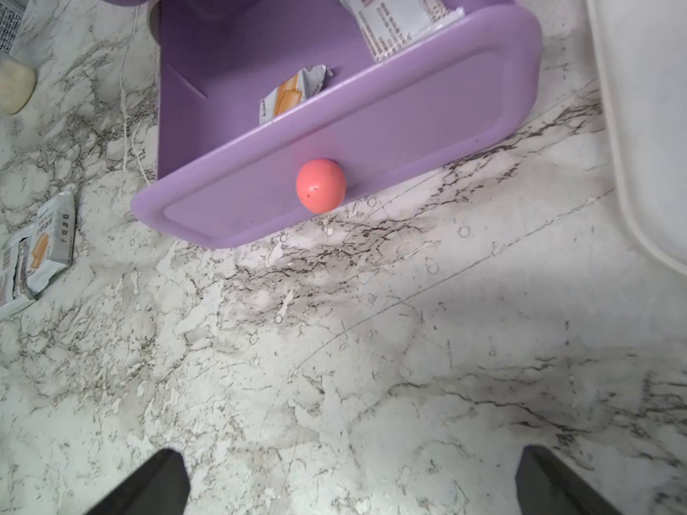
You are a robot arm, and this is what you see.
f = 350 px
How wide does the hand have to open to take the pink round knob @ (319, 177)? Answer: 0.9 inches.
